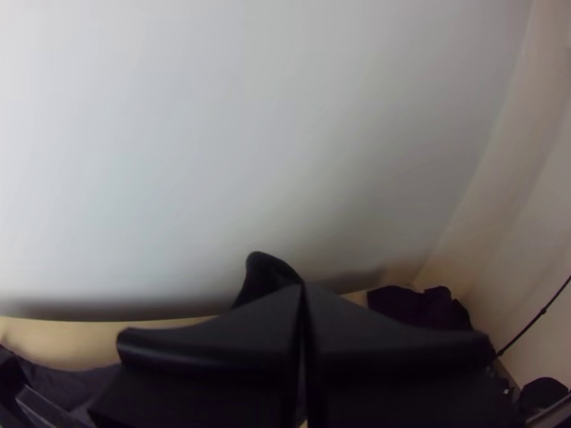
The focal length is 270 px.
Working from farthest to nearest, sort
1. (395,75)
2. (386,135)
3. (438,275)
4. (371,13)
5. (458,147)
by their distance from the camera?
1. (438,275)
2. (458,147)
3. (386,135)
4. (395,75)
5. (371,13)

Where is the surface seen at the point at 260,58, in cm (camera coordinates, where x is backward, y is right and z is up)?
(-39.5, -4.4, 25.4)

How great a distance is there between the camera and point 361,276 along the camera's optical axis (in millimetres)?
851

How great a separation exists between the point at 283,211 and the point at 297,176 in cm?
8.4

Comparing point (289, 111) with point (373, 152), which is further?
point (373, 152)

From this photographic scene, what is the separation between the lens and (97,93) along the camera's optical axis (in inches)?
12.92

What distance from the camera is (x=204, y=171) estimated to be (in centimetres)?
47.3

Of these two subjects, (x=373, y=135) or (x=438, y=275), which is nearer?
(x=373, y=135)

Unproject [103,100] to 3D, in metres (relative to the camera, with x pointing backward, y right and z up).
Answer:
(-0.339, -0.293, 0.181)

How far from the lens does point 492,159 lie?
81.3 cm

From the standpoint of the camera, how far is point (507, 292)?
134.5 centimetres

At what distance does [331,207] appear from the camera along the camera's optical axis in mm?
633

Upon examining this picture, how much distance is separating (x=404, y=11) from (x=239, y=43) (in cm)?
35.1

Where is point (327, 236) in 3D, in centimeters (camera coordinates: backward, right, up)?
(-68.4, 10.7, -5.7)

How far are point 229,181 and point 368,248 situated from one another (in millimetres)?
476

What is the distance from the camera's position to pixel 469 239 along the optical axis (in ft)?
3.41

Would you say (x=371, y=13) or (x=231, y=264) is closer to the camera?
(x=371, y=13)

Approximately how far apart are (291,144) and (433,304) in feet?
1.75

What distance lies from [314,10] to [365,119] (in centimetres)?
25.1

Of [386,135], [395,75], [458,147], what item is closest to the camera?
[395,75]

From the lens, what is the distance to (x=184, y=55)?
0.35 m

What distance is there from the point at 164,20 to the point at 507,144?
1.19 m

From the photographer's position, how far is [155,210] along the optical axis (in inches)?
18.77
